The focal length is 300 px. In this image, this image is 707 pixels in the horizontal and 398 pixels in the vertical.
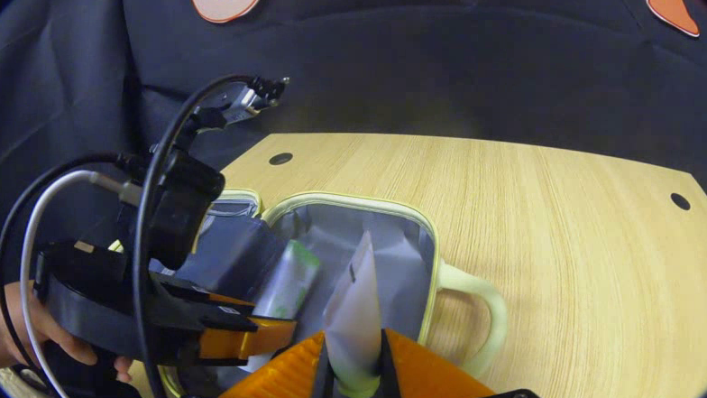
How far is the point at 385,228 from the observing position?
1.067 feet

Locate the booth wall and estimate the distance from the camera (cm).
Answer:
[402, 74], 50.8 cm

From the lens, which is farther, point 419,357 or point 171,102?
point 171,102

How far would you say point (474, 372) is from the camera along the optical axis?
0.199 m

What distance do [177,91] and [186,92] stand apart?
37 mm

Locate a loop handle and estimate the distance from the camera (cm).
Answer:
(483,309), 25.8 cm

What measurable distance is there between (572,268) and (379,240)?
0.784ft

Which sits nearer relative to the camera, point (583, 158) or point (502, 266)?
point (502, 266)

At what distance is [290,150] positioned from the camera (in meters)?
0.633

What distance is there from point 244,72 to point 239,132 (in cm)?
21.2

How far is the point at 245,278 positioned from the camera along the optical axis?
27.1 centimetres

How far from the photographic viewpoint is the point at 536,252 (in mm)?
305

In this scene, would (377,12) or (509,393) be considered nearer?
(509,393)

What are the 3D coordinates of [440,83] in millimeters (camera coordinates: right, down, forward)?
(159, -244, 497)

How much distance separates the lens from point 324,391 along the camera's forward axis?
0.085 metres

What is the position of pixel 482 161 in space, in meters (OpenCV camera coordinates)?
(0.224, -0.079, 0.483)

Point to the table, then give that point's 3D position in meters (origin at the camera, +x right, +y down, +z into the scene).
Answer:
(583,254), at (0.286, 0.068, 0.283)

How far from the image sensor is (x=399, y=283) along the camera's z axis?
295 millimetres

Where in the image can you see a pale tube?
[357, 309]

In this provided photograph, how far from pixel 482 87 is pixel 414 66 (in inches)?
5.07

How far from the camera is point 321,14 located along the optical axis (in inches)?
17.72
